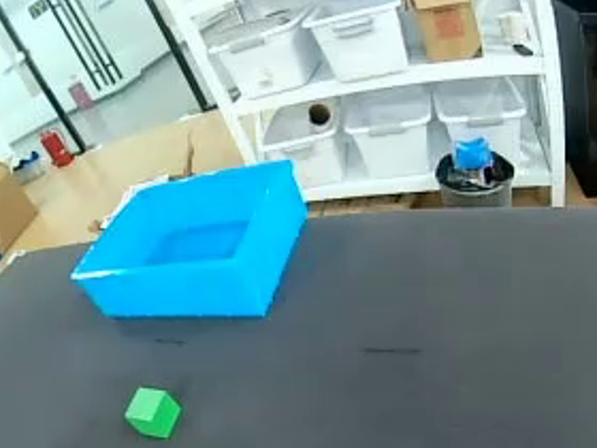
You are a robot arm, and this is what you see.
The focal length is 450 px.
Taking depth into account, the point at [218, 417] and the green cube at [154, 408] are 0.052 meters apart.
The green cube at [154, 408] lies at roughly 0.321 meters from the camera.
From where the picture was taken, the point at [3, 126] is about 4.152 meters away.
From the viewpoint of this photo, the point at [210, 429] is 0.321 meters away.
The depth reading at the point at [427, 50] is 1.293 meters.
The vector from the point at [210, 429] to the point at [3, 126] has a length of 5.125 meters.
